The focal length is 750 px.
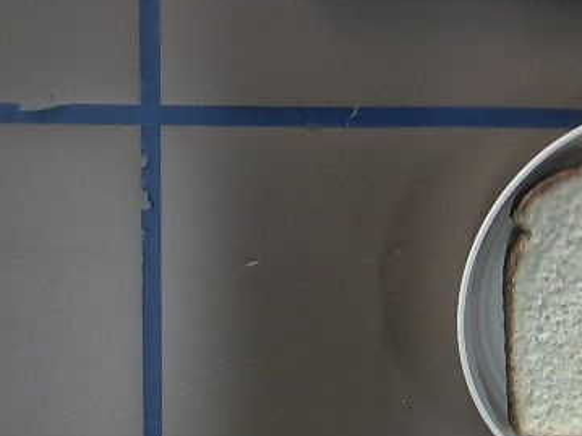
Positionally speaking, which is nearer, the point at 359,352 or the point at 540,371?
the point at 540,371

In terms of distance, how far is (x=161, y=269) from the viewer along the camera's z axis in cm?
38.7

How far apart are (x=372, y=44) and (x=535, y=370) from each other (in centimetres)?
18.0

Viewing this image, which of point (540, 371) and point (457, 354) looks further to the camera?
point (457, 354)

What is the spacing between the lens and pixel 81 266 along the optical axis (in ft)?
1.265

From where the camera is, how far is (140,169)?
380 mm

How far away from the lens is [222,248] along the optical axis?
386 mm

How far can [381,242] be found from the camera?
38.8 centimetres

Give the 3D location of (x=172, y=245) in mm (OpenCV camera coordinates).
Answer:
(-61, 14, 385)

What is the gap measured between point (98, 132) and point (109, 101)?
0.053ft

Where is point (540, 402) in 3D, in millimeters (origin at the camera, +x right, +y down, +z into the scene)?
(125, 92, 372)

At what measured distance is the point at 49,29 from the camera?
370 mm

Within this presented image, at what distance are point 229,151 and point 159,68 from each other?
52mm

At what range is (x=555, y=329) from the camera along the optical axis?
367mm

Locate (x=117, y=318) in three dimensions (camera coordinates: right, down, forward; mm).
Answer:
(-91, 52, 390)

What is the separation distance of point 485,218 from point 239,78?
144 millimetres

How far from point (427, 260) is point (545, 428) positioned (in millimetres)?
103

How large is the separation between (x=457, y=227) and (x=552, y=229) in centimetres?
4.8

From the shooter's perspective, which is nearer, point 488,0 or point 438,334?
point 488,0

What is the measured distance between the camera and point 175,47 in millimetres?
372

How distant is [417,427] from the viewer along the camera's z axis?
0.403 m
